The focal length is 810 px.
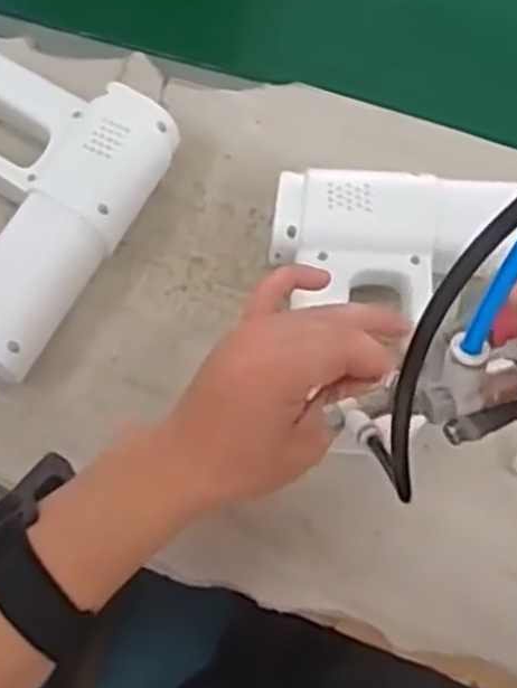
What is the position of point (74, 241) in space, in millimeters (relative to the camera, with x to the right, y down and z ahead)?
(-118, -66, 505)

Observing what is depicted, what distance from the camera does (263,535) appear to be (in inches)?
19.90

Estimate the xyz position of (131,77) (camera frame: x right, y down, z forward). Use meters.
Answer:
(-0.101, -0.211, 0.611)

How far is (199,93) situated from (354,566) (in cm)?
35.3

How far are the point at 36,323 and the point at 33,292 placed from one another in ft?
0.066

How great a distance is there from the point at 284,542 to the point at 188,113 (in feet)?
1.030

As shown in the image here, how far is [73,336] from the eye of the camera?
54.2 centimetres

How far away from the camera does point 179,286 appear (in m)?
0.559

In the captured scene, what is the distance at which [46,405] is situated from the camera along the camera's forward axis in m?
0.522

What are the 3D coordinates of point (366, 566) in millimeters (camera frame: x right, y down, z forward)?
(60, 125, 511)

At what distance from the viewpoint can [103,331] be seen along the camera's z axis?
544mm

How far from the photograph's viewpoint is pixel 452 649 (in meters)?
0.495

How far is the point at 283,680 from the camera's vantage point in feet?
2.106

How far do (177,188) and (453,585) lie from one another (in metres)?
0.311

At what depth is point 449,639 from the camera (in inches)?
19.59

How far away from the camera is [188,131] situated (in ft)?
1.965
